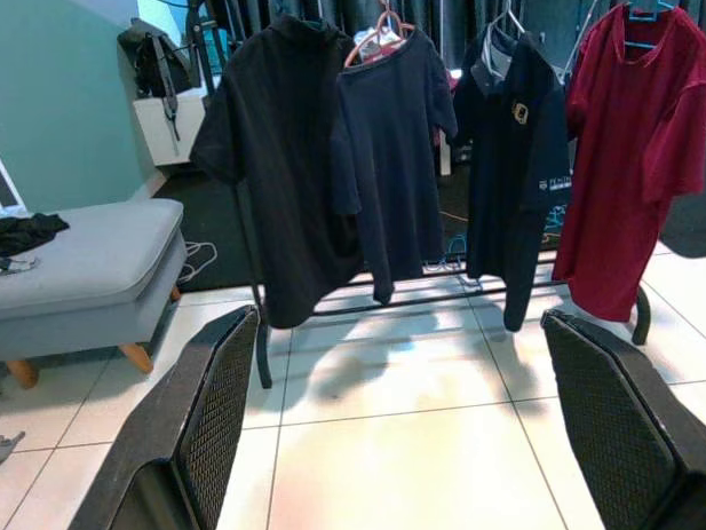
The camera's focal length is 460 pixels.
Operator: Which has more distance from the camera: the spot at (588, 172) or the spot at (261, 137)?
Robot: The spot at (588, 172), it's more distant.
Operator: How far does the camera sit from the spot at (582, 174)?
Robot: 95.7 cm.
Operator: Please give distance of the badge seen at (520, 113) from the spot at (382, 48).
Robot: It's about 28.2 cm.
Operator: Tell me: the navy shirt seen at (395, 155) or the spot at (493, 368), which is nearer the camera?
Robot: The navy shirt seen at (395, 155) is closer to the camera.
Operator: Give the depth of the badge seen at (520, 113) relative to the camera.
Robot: It's roughly 86.3 cm from the lens.
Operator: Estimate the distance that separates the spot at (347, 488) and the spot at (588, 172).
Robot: 79.0 cm or so.
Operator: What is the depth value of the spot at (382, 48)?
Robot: Roughly 83.4 cm from the viewpoint.
